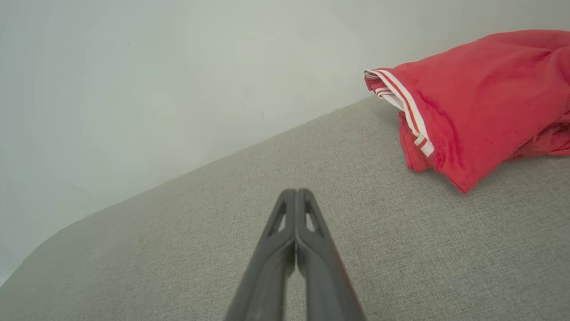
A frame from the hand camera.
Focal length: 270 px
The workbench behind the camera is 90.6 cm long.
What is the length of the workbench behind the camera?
90.6 cm
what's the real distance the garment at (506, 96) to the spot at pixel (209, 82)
distance from the garment at (506, 96) to the spot at pixel (209, 82) is roughly 50.9 cm
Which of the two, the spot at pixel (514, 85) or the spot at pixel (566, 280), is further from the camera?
Comparing the spot at pixel (514, 85) with the spot at pixel (566, 280), the object at greater depth is the spot at pixel (514, 85).
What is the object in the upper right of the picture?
A folded red garment
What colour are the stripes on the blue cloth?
White, but the cloth is red.
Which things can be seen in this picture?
Gripper, folded cloth, grey surface, pale wall
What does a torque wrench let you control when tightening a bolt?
It lets you control how much turning force is applied to the bolt.
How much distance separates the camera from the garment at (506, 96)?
The distance from the camera to the garment at (506, 96) is 19.5 cm.
